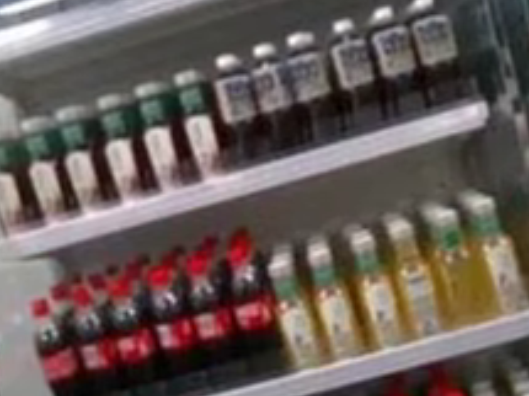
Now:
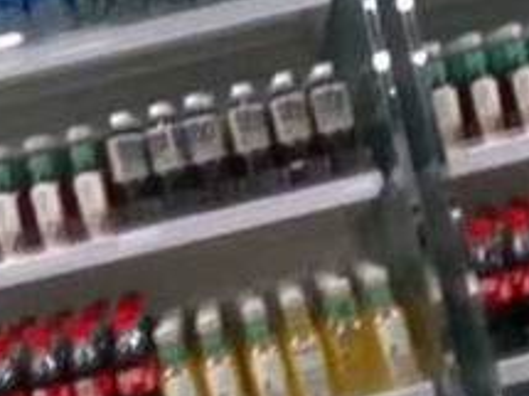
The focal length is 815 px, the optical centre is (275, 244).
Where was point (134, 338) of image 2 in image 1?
[248, 273]
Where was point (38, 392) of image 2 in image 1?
[161, 327]
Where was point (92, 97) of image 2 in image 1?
[198, 41]
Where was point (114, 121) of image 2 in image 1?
[220, 64]
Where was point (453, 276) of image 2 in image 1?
out of view
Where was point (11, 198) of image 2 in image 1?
[126, 143]
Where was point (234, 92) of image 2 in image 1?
[337, 29]
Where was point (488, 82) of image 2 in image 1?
out of view
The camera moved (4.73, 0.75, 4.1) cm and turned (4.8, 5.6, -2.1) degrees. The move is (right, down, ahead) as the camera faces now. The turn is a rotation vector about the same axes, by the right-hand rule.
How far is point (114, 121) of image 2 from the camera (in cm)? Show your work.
Same point in image 1: (220, 64)
Lens distortion: small
Corrected for the turn = (220, 64) rotated by (-4.8, -5.6, 2.1) degrees = (146, 130)
Parallax in x = 146 - 114 = 32 px
Pixels from centre = 146 - 275 = -129 px
Depth = (focal length × move right - pixels from centre × move ahead) / parallax = (815 × 4.73 - (-129) × 4.1) / 32 = (3854.95 - (-528.9)) / 32 = 4383.85 / 32 = 137.0 cm
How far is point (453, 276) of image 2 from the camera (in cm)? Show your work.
Same point in image 1: out of view, so can't triangulate
Depth ≈ 127.0 cm
